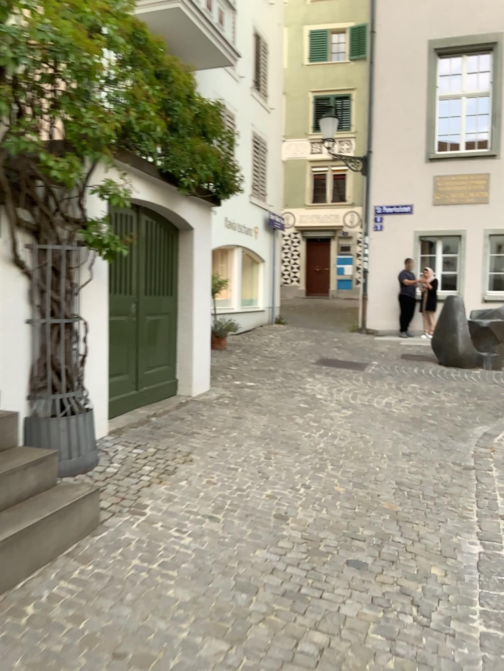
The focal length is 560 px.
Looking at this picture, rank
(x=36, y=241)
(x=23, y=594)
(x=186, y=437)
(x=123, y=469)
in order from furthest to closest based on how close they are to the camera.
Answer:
(x=186, y=437) > (x=123, y=469) > (x=36, y=241) > (x=23, y=594)

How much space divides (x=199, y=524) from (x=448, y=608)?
1.34 metres

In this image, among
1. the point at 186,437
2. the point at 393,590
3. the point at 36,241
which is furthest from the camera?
the point at 186,437

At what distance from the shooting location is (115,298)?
463cm

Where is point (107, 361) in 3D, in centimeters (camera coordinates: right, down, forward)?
(-114, 22, 442)

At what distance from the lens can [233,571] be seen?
8.91 ft

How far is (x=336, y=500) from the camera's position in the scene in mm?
3652

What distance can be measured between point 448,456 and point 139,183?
3.52 m

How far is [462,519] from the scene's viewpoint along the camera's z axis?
3598 millimetres

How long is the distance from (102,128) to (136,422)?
2469 millimetres

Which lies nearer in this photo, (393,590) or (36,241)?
(393,590)

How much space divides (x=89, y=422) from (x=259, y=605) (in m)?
1.95

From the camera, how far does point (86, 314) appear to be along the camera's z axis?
4176mm

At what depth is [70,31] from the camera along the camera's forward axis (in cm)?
318

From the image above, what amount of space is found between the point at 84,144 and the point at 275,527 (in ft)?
8.61

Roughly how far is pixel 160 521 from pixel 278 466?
123 centimetres

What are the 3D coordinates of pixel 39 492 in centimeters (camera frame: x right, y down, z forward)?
(-110, 82, 290)

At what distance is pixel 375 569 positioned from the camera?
9.40 feet

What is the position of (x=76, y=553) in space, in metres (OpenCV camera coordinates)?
(-0.87, 1.08, 2.77)

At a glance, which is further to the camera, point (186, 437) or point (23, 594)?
point (186, 437)

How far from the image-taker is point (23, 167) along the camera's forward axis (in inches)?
136

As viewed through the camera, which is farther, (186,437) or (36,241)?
(186,437)

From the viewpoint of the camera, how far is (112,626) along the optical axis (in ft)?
7.37
